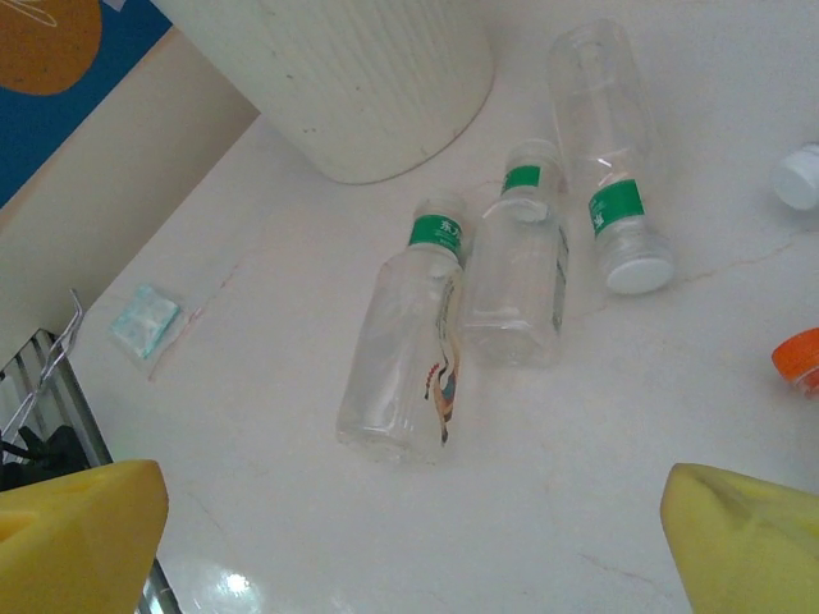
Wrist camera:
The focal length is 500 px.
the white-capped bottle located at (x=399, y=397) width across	2.4 inches.
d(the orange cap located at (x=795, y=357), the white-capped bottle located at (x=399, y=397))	7.7 inches.
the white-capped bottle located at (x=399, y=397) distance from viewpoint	11.3 inches.
